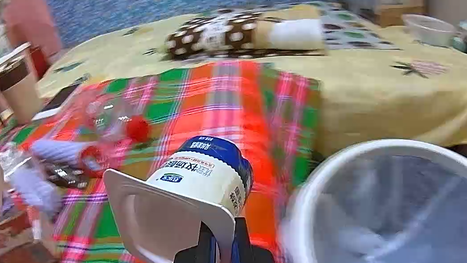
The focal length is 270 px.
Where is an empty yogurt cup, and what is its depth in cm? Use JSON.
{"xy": [196, 186], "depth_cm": 11.8}
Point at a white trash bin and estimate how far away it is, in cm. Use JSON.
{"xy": [410, 237], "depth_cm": 28.9}
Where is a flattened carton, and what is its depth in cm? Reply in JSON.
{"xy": [20, 246], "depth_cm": 18.7}
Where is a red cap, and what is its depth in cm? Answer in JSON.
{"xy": [137, 129], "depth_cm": 30.5}
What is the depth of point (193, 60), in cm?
79.1
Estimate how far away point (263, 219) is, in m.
0.224
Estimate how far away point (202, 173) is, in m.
0.126
